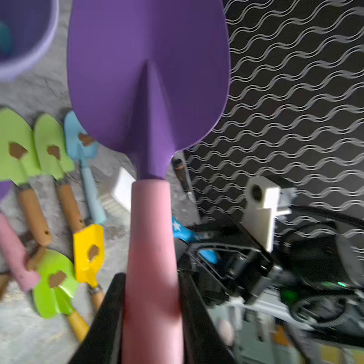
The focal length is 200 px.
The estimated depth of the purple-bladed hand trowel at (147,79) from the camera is 0.090 meters.
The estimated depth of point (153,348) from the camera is 0.063 meters.
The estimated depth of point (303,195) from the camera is 0.692 meters.
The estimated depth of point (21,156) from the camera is 0.272 meters.
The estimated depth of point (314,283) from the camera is 0.289 meters.
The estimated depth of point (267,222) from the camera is 0.269 meters.
